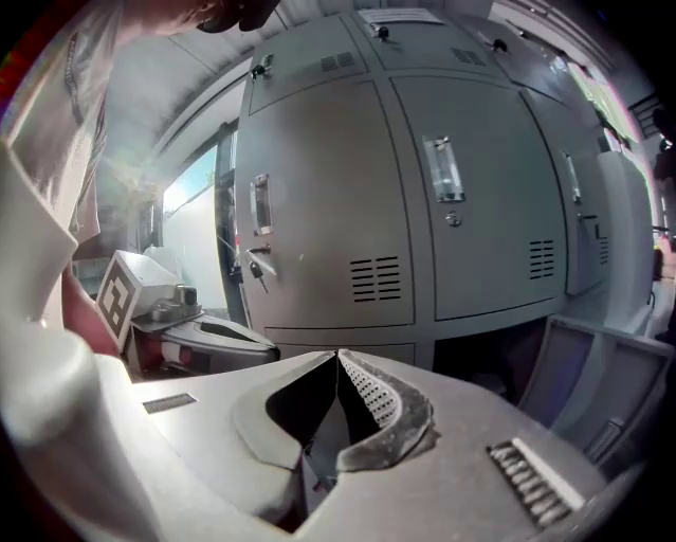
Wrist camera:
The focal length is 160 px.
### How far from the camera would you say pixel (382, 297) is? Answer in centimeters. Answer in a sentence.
Seen from the camera, pixel (382, 297) lies at a depth of 22.0 cm.

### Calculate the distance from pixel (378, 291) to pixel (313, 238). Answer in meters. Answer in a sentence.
The straight-line distance between pixel (378, 291) and pixel (313, 238) is 0.121 m.

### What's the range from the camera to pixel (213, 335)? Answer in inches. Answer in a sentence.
The distance between the lens and pixel (213, 335) is 4.8 in.

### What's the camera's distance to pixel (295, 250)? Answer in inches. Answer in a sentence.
The depth of pixel (295, 250) is 9.5 in.

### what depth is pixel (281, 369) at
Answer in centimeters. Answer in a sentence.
Pixel (281, 369) is at a depth of 7.4 cm.

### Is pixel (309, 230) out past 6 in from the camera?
yep

